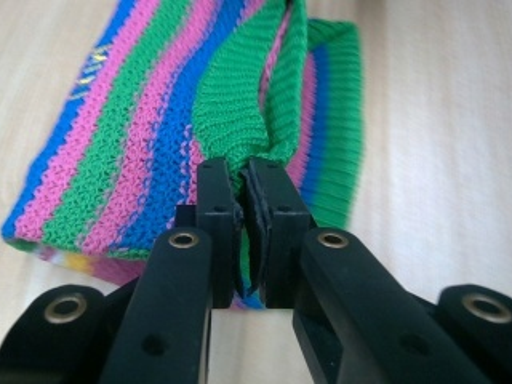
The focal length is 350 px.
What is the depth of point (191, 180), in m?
0.11
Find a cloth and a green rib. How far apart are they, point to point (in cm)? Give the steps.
Cloth: at (216, 79), depth ≈ 13.9 cm
Green rib: at (87, 194), depth ≈ 11.8 cm
Difference in the image plane ≈ 6.4 cm
Depth difference = 13.9 - 11.8 = 2.1 cm
Distance = sqrt(difference in the image plane^2 + depth difference^2) = sqrt(6.4^2 + 2.1^2) = 6.7 cm
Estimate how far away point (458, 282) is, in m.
0.13
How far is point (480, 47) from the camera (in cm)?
17.0
